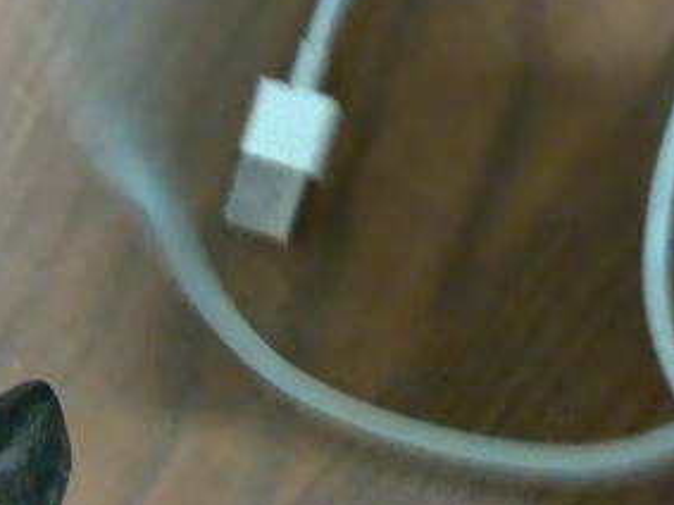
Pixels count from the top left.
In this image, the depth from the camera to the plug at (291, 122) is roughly 0.13 meters.
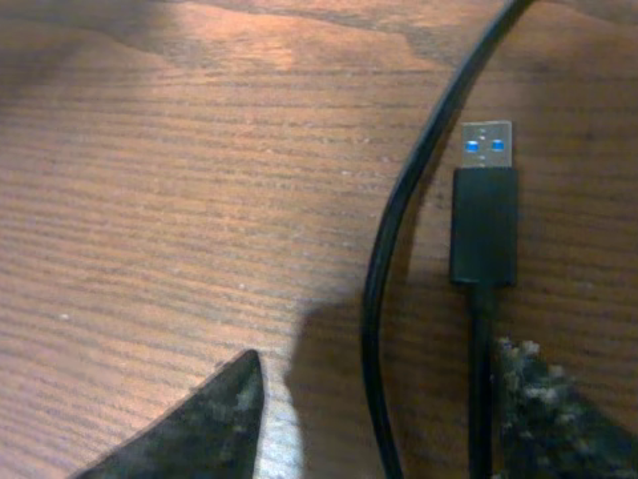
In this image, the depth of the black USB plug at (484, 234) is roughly 0.10 meters.
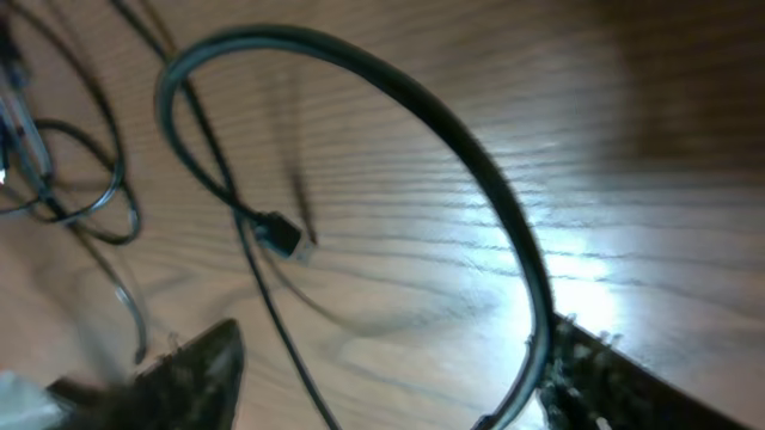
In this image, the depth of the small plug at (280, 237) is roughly 0.18 meters.
